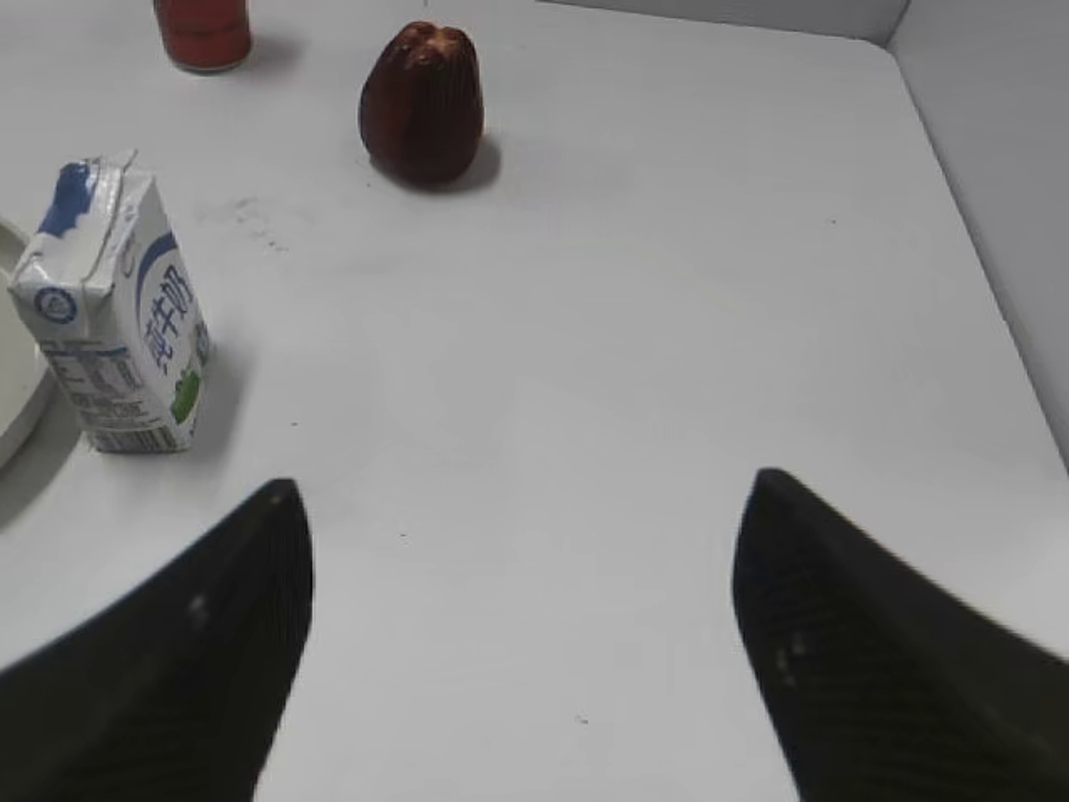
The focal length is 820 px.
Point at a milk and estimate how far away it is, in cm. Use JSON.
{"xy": [119, 306], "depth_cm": 30.1}
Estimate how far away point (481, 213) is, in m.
0.485
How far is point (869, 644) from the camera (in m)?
0.081
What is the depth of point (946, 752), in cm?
6.6
